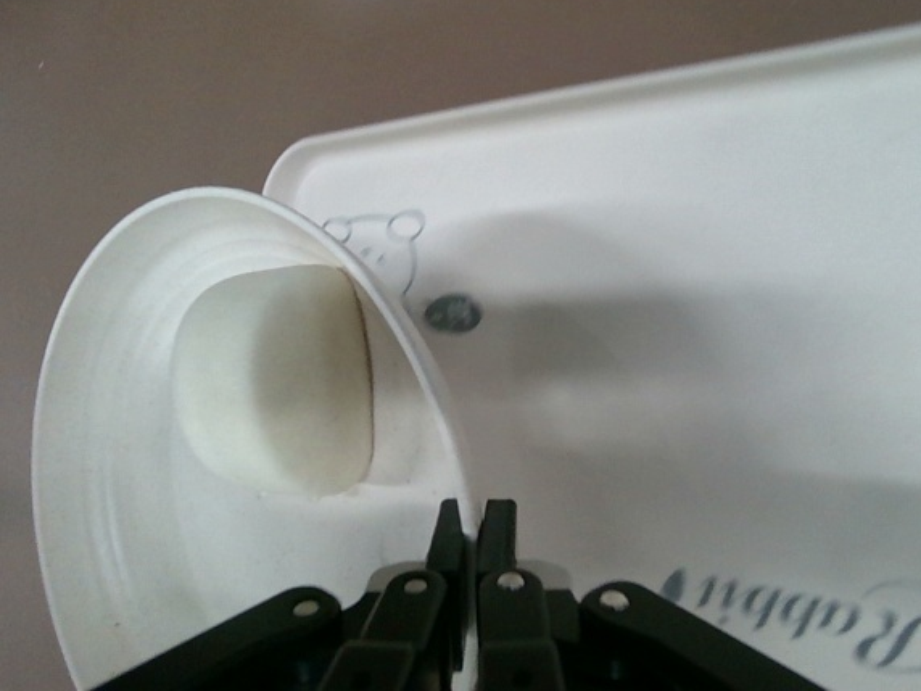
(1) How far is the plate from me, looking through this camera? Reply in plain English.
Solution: Looking through the camera, the plate is about 22.3 cm away.
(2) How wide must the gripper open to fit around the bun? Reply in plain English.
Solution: To fit around the bun, the fingers should spread 5.6 cm.
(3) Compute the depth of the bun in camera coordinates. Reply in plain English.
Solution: From the viewpoint of this photo, the bun is 17.4 cm away.
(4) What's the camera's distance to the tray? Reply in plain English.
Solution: The tray has a depth from the camera of 20.5 cm.
